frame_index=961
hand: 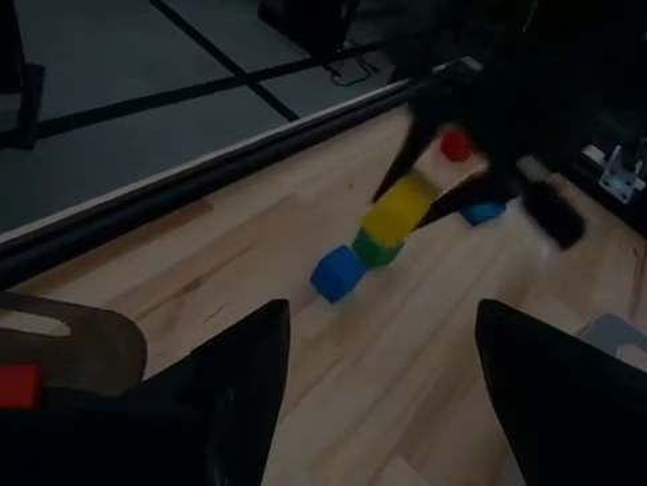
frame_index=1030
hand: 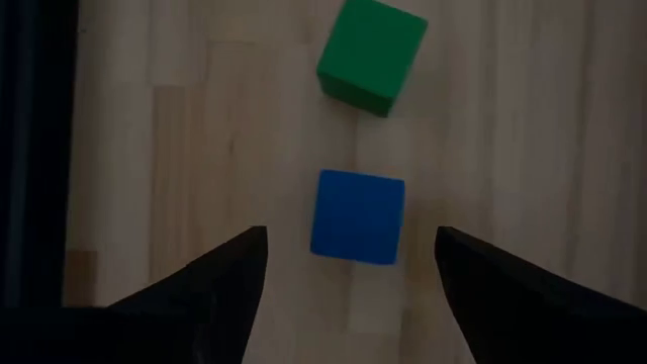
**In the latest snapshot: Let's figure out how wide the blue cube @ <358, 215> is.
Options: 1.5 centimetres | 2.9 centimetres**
2.9 centimetres

